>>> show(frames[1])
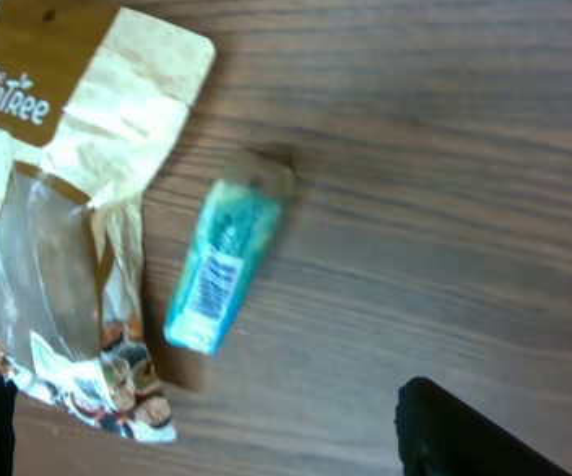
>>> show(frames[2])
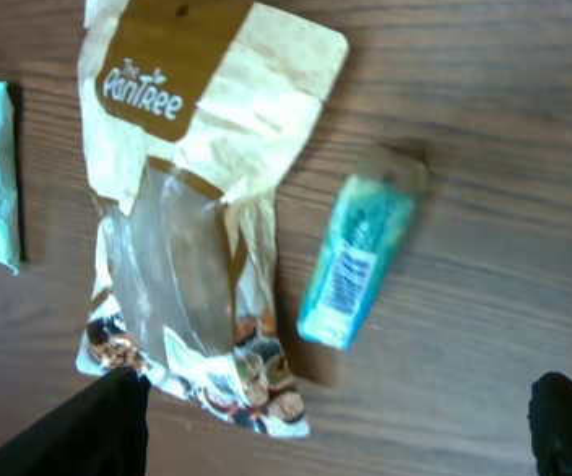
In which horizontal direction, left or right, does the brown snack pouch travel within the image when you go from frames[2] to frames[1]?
left
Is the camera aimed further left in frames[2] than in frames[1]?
yes
